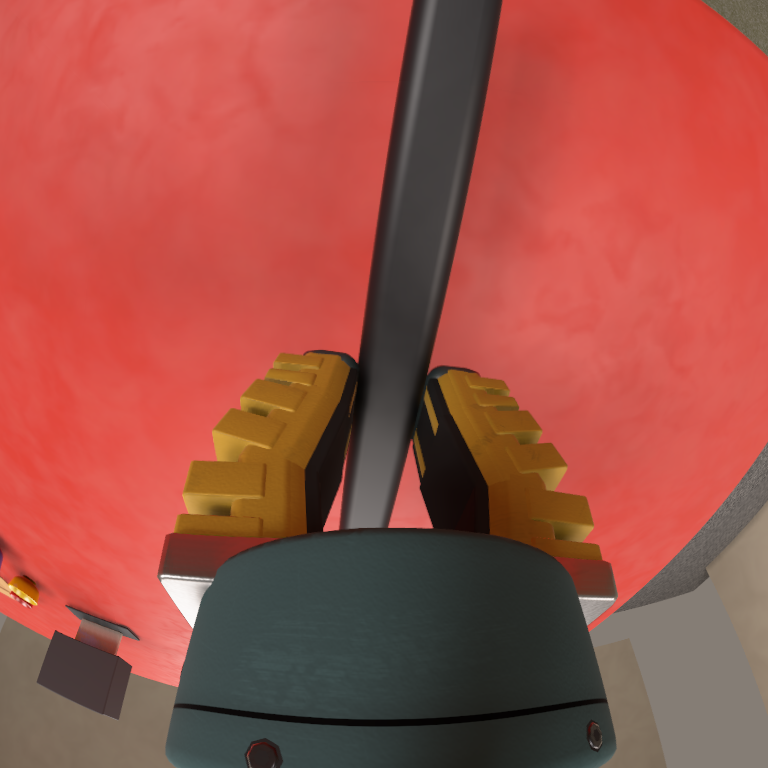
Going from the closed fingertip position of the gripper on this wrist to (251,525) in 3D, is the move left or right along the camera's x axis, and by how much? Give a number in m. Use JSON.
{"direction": "left", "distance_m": 0.023}

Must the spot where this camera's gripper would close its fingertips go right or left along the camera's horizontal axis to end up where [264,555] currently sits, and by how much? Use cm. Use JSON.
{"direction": "left", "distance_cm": 1.6}

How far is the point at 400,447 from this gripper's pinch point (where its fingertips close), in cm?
1.7

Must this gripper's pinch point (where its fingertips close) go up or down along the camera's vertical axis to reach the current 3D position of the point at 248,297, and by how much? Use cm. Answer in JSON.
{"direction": "up", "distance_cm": 5.1}

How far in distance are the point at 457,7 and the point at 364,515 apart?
17.0cm

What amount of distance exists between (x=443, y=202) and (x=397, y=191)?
1.1 centimetres

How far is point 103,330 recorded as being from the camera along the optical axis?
172 millimetres

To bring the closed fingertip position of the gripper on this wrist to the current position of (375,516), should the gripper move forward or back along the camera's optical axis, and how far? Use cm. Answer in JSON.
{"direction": "forward", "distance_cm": 3.3}

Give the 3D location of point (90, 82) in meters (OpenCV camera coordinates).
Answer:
(-0.135, -0.138, 0.100)

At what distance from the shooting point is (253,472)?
70 millimetres

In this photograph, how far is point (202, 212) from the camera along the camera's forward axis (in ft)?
0.471

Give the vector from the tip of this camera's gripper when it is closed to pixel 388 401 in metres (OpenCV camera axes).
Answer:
(0.000, -0.006, 0.001)

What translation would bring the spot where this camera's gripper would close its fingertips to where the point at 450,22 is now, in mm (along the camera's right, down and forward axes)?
(14, -95, -58)

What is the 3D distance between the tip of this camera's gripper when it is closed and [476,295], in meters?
0.084

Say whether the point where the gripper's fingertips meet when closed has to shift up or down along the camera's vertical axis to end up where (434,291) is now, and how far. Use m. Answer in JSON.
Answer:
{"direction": "up", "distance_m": 0.036}

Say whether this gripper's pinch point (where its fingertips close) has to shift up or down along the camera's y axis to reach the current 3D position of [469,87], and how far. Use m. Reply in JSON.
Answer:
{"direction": "up", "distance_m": 0.080}

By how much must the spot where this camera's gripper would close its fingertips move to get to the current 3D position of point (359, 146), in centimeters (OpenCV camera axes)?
(-1.1, -10.5, 1.5)

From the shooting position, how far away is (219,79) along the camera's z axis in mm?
112

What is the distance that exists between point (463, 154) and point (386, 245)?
0.099 ft

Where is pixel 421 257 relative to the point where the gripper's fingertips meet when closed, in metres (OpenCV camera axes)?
(0.008, -0.043, -0.024)
